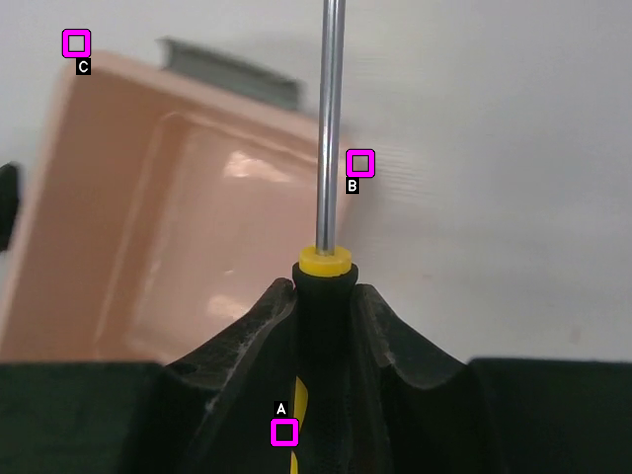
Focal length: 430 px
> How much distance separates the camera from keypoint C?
0.444 m
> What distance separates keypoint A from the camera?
0.106 m
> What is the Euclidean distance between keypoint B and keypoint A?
0.317 m
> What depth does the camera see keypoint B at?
0.396 m
